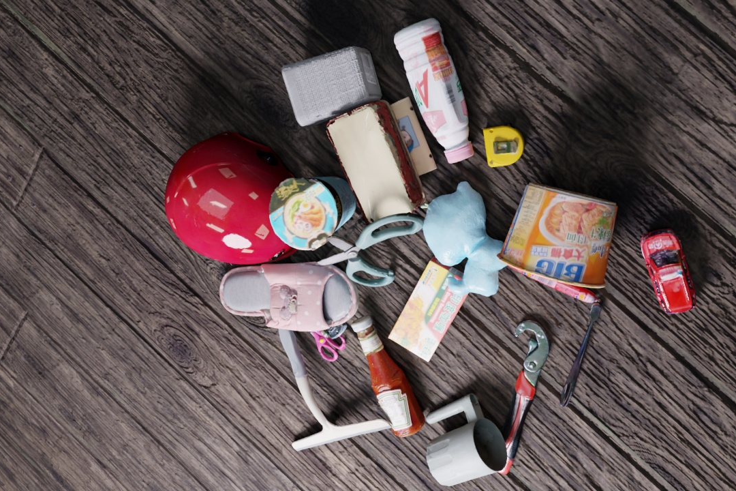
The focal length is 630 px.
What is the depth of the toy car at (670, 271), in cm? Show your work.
Opposite edges: (655, 230), (682, 313)
Actual size ≈ 11.9 cm
Size in pixels = √((682 - 655)² + (313 - 230)²) = 87 px
Distance from the camera = focal length × actual size / size in pixels = 630 × 11.9 / 87 = 86.2 cm
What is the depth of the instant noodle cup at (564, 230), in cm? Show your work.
Opposite edges: (511, 224), (610, 248)
Actual size ≈ 13.8 cm
Size in pixels = √((610 - 511)² + (248 - 224)²) = 102 px
Distance from the camera = focal length × actual size / size in pixels = 630 × 13.8 / 102 = 85.2 cm
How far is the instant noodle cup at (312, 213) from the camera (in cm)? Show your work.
Opposite edges: (269, 208), (356, 208)
Actual size ≈ 13.3 cm
Size in pixels = 356 - 269 = 87 px
Distance from the camera = focal length × actual size / size in pixels = 630 × 13.3 / 87 = 96.3 cm
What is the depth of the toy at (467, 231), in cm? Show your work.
Opposite edges: (442, 195), (492, 295)
Actual size ≈ 16.7 cm
Size in pixels = √((492 - 442)² + (295 - 195)²) = 112 px
Distance from the camera = focal length × actual size / size in pixels = 630 × 16.7 / 112 = 93.9 cm
